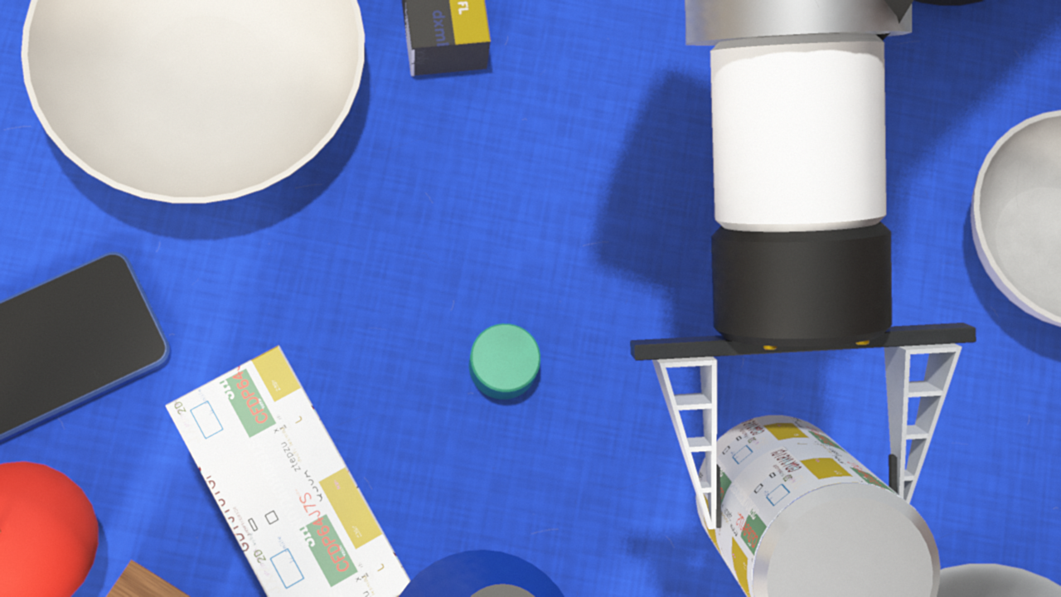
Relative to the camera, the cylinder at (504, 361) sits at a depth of 30 in.
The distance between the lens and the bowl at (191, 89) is 32 in.
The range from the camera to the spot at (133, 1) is 32 in.
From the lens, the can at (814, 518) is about 19 in away.
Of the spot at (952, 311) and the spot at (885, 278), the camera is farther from the spot at (952, 311).
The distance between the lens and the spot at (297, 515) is 26 in.
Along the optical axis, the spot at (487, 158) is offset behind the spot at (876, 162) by 11 in.
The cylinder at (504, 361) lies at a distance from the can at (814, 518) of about 11 in.
